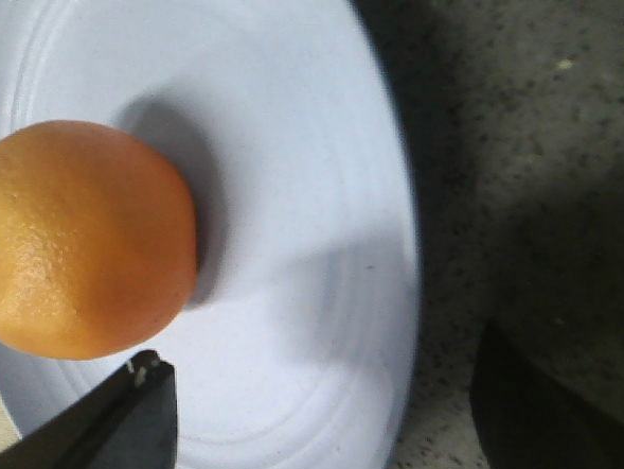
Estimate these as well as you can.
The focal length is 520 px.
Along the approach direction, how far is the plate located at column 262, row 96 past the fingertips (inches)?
approximately 2.7 in

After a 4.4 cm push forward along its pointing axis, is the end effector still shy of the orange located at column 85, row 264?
no

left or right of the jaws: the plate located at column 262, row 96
left

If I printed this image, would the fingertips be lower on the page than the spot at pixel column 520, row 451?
no

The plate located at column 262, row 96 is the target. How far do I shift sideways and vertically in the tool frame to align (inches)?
left by 0.7 in, up by 2.2 in

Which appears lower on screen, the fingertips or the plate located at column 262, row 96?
the fingertips

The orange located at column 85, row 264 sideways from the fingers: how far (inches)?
left by 2.4 in

